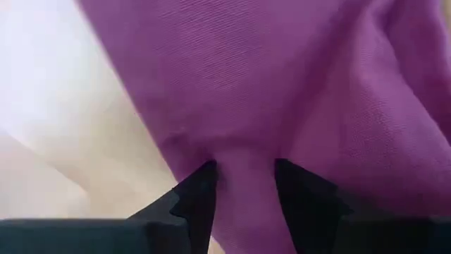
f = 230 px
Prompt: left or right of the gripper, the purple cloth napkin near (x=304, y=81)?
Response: That's right.

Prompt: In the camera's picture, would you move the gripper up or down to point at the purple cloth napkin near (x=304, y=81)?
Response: Up, toward the purple cloth napkin near (x=304, y=81).

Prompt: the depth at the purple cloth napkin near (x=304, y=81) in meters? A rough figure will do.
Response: 0.10 m, roughly.

